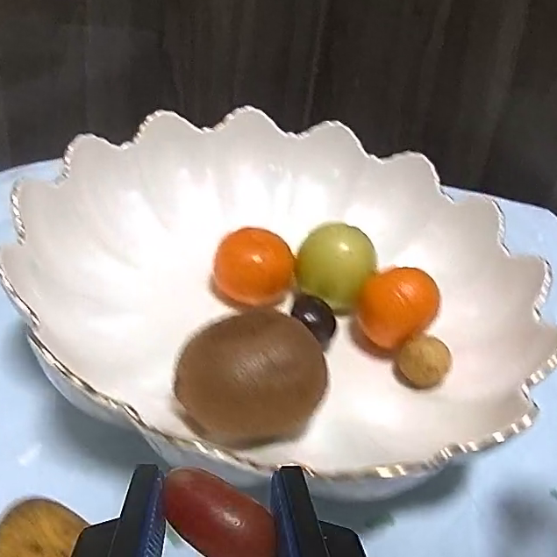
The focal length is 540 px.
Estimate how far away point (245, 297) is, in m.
0.287
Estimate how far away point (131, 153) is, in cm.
32.0
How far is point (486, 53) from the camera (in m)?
0.457
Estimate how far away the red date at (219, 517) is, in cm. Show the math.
True size ~ 1.6 cm
Endpoints: (199, 553), (237, 488)
Size in pixels = sqrt((237 - 199)**2 + (553 - 488)**2) = 75 px
Depth = focal length * true size / size in pixels = 540 * 1.6 / 75 = 11.5 cm
